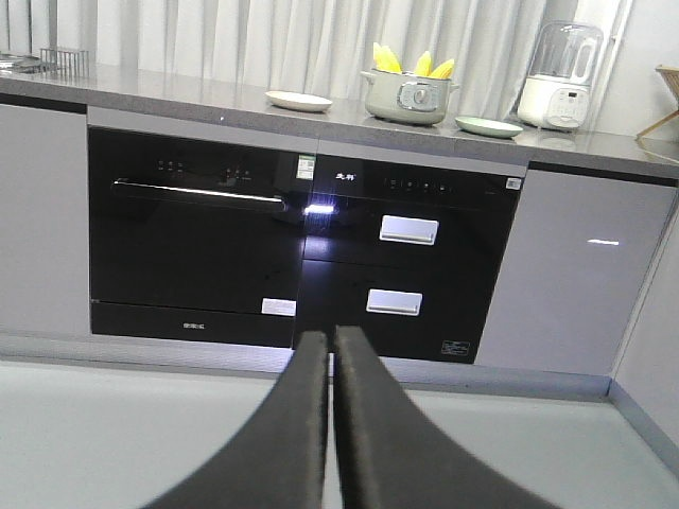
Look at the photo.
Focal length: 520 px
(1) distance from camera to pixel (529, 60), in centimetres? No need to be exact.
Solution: Roughly 199 cm.
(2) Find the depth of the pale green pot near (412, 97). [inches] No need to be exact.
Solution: Roughly 62 in.
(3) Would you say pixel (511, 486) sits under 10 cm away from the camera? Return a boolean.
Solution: True
